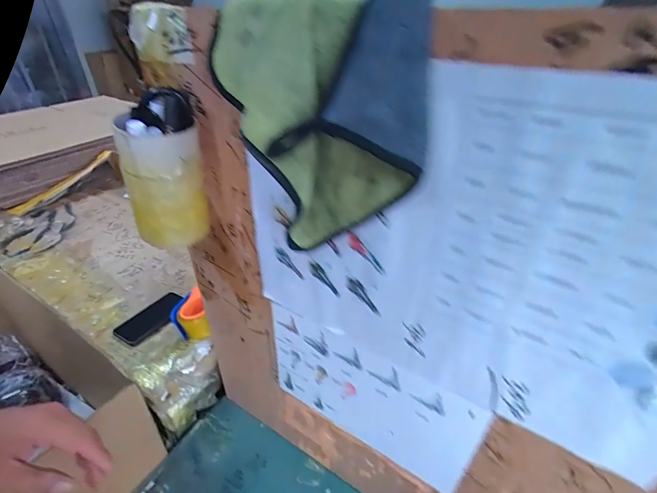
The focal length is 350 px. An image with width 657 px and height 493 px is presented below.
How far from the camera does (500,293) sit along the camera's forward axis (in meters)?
0.276

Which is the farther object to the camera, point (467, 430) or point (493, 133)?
point (467, 430)

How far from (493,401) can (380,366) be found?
0.122m

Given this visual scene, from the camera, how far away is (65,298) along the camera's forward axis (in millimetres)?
898

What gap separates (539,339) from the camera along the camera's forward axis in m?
0.276

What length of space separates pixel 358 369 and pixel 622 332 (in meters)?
0.273

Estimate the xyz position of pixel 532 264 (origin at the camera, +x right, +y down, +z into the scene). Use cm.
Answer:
(14.9, 1.3, 25.3)

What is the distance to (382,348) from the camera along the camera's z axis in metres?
0.386

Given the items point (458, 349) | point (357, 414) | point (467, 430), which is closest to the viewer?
point (458, 349)

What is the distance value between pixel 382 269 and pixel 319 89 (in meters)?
0.170

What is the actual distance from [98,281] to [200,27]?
83.3cm

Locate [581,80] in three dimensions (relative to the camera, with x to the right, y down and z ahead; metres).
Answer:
(0.141, -0.093, 0.193)

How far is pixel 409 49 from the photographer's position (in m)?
0.214

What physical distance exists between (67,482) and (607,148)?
0.543 metres

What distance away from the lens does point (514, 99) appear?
213 millimetres

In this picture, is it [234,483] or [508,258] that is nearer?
[508,258]

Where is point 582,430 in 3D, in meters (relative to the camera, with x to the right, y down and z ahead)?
(0.215, 0.156, 0.293)

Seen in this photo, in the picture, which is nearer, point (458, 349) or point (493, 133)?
point (493, 133)

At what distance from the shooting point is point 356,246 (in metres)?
0.338

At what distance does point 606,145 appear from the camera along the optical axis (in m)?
0.198

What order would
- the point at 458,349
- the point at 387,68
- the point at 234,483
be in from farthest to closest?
the point at 234,483 > the point at 458,349 > the point at 387,68

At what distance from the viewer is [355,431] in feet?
1.673

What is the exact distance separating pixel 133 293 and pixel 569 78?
3.196 ft
